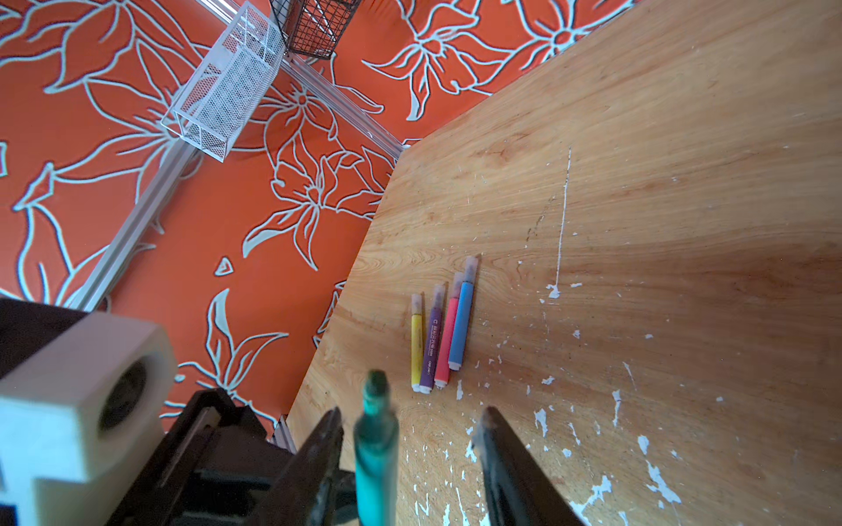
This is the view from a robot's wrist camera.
1. If the right side of the image is trimmed away right up to the gripper, is the frosted tubular cap @ (472, 261) removed?
yes
2. In a camera frame with z pointing forward, is the z-offset from the pink pen @ (442, 369) to the green pen @ (381, 501) negative or positive?
negative
3. Which of the blue pen @ (466, 296) or the green pen @ (381, 501) could a straight wire from the camera reach only using the longer length?
the blue pen
4. Suppose the picture is rotated 180 degrees. Which side of the gripper would the blue pen @ (466, 296) then be on, left or right?
left
